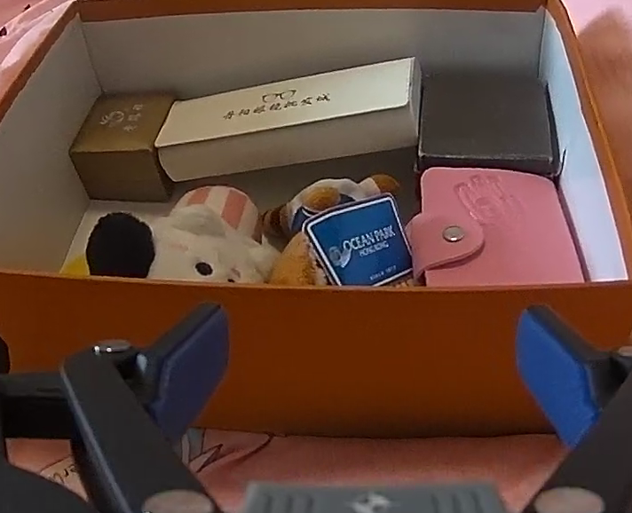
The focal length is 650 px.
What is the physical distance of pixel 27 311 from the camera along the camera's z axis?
0.250 m

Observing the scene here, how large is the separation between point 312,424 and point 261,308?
0.092m

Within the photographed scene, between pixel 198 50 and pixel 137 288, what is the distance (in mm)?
220

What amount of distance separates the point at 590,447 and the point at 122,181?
0.376m

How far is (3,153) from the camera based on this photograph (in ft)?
1.045

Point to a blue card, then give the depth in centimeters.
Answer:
(360,253), 27.8 centimeters

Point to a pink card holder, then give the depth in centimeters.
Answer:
(501,239), 29.8 centimeters

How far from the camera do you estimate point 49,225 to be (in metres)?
0.372

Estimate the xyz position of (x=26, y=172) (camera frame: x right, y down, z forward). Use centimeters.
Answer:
(-16.1, -4.2, 34.4)

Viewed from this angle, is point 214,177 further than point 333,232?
Yes

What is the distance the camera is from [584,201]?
29.1 centimetres

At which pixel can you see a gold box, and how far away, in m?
(120, 145), 0.387 m

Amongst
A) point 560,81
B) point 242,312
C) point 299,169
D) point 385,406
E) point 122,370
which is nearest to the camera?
point 122,370

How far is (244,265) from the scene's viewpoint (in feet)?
0.988

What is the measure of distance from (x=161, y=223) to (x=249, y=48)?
148 mm

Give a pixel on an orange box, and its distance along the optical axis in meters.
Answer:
(297, 359), 0.248 meters

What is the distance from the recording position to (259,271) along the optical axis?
308 millimetres

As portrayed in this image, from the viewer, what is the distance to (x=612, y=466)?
6.5cm

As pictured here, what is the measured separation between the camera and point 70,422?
0.286 feet

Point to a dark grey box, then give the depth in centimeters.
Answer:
[485, 118], 34.9 centimeters

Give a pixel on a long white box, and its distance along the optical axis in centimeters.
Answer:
(290, 114), 36.6 centimeters

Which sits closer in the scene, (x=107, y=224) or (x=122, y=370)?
(x=122, y=370)

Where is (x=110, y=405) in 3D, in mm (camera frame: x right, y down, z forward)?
(-26, 19, 80)
